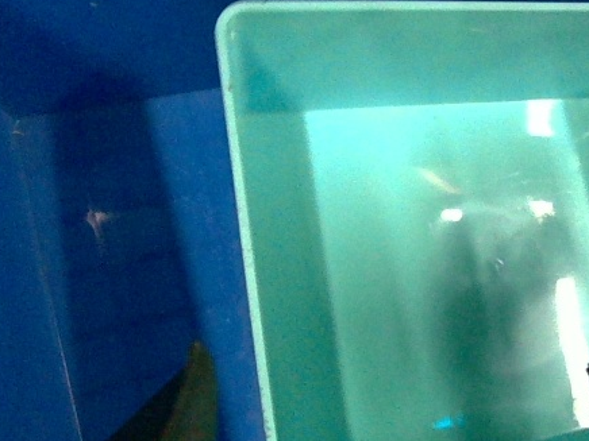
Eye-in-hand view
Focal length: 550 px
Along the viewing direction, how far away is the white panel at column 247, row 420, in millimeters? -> not found
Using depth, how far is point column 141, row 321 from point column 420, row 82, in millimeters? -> 206 mm
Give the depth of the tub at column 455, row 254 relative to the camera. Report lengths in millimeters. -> 334 mm
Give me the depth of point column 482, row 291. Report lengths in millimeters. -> 332 mm
